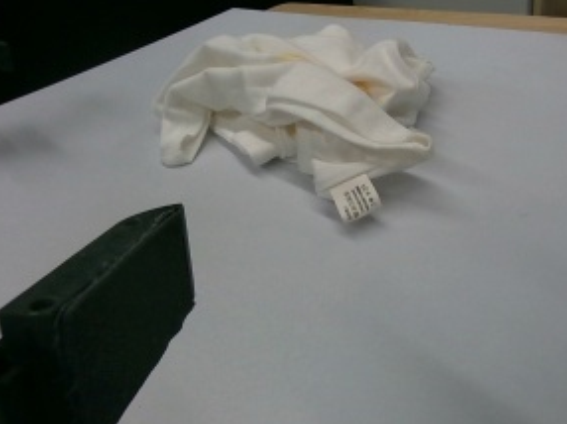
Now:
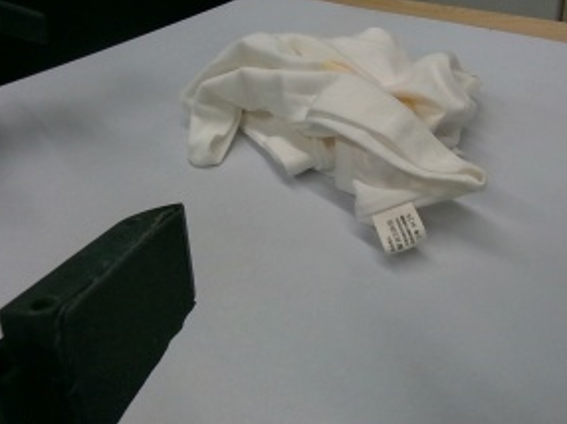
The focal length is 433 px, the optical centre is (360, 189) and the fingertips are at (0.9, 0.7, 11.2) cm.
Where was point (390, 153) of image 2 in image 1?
[342, 129]
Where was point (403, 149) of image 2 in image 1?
[354, 124]
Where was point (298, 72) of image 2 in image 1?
[257, 66]
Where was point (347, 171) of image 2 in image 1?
[307, 152]
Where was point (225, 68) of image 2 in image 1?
[191, 71]
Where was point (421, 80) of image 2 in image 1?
[372, 63]
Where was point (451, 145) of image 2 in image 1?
[406, 124]
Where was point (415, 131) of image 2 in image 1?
[366, 108]
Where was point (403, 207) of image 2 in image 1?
[358, 178]
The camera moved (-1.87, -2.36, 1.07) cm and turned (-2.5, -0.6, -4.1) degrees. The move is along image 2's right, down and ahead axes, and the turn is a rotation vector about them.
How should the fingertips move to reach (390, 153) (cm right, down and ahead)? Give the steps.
Same point in image 1: (342, 129)
Lens distortion: small
Corrected for the turn = (342, 129) rotated by (2.5, 0.6, 4.1) degrees = (351, 109)
Disparity in y = 109 − 153 = -44 px
Pixels from centre = 109 − 189 = -80 px
Depth = (focal length × move down − pixels from centre × move ahead) / disparity = (433 × (-2.36) − (-80) × 1.07) / (-44) = (-1021.88 − (-85.6)) / (-44) = -936.28 / (-44) = 21.3 cm
Right of the camera = (x − centre x) × depth / focal length = (390 − 360) × 21.3 / 433 = 1.5 cm
Down from the camera = (y − centre y) × depth / focal length = (153 − 189) × 21.3 / 433 = -1.8 cm
From the fingertips = (right, down, depth) − fingertips = (1.5, -1.8, 21.3) − (0.9, 0.7, 11.2) = (0.6, -2.5, 10.1) cm
Between the fingers? no
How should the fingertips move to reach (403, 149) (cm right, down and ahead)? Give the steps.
Same point in image 1: (354, 124)
Lens distortion: small
Corrected for the turn = (354, 124) rotated by (2.5, 0.6, 4.1) degrees = (364, 104)
Disparity in y = 104 − 149 = -45 px
Pixels from centre = 104 − 189 = -85 px
Depth = (focal length × move down − pixels from centre × move ahead) / disparity = (433 × (-2.36) − (-85) × 1.07) / (-45) = (-1021.88 − (-90.95)) / (-45) = -930.93 / (-45) = 20.7 cm
Right of the camera = (x − centre x) × depth / focal length = (403 − 360) × 20.7 / 433 = 2.1 cm
Down from the camera = (y − centre y) × depth / focal length = (149 − 189) × 20.7 / 433 = -1.9 cm
From the fingertips = (right, down, depth) − fingertips = (2.1, -1.9, 20.7) − (0.9, 0.7, 11.2) = (1.2, -2.6, 9.5) cm
Between the fingers? no
